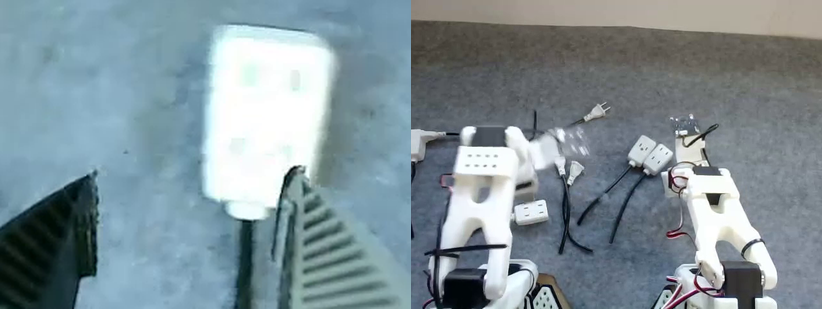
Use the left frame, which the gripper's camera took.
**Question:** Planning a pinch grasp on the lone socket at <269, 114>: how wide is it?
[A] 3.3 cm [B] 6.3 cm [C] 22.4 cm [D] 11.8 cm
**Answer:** A

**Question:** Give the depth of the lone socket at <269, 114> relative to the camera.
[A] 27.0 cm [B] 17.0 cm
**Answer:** B

